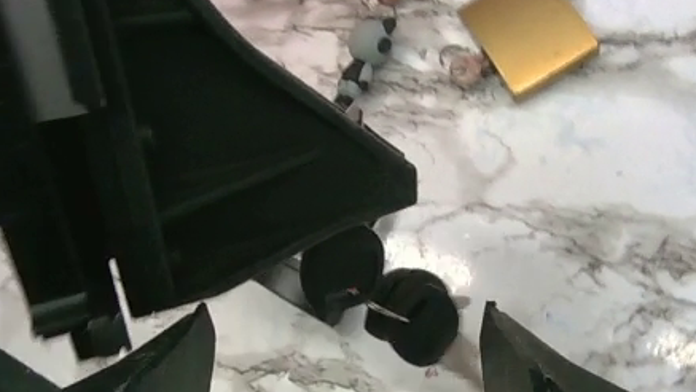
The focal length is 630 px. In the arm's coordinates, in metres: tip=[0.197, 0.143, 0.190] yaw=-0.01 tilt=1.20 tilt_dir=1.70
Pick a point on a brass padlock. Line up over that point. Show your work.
Brass padlock: pixel (527, 26)
Where the gripper would land: (483, 385)
Offset right in the picture ≈ 0.040 m
Offset up in the picture ≈ 0.184 m
Picture right, in the arm's axes = (cos(yaw), sin(yaw)) = (cos(-0.01), sin(-0.01)) = (1.000, -0.010)
Picture up, in the arm's axes = (-sin(yaw), cos(yaw)) = (0.010, 1.000)
Move = offset right * picture right + offset up * picture up = 0.040 * (1.000, -0.010) + 0.184 * (0.010, 1.000) = (0.042, 0.184) m
New position = tip + move = (0.197, 0.143) + (0.042, 0.184) = (0.239, 0.327) m
Distance to move = sqrt(0.042^2 + 0.184^2) = 0.189 m
Lined up before moving (within 0.02 m)? 0.189 >= 0.02, so no
